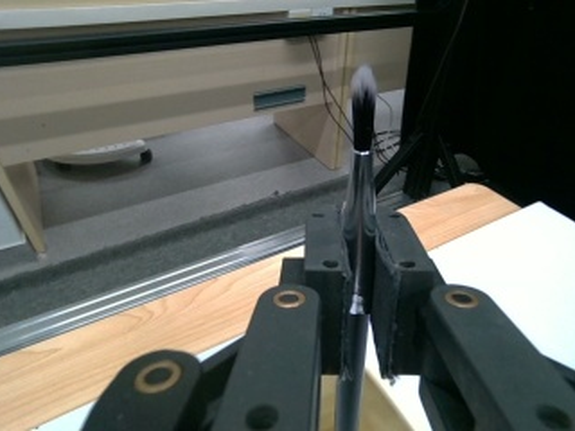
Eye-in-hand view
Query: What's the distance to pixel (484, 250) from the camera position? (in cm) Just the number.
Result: 43.9
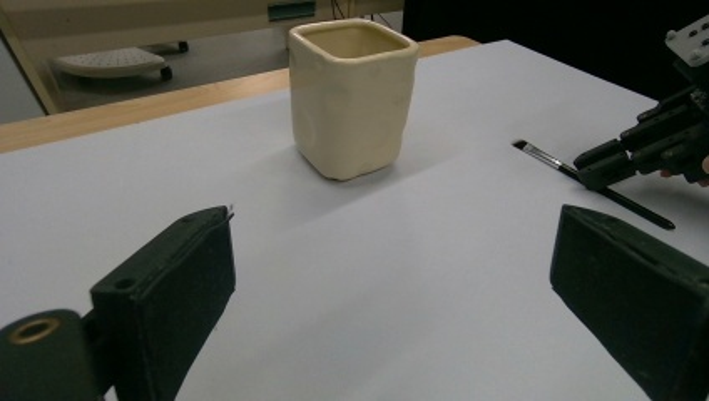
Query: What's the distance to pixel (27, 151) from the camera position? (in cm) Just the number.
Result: 31.4
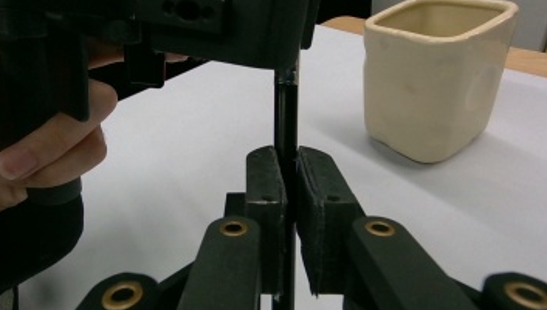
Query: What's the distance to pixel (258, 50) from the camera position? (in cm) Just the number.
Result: 8.5
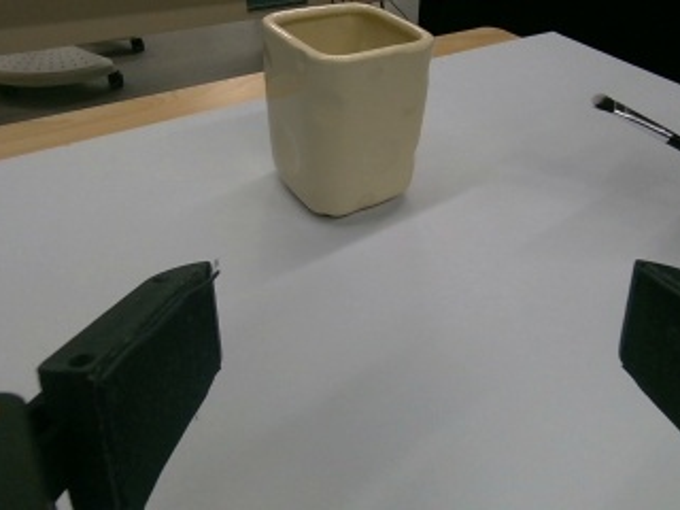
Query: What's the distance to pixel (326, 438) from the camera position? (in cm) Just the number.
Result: 19.9
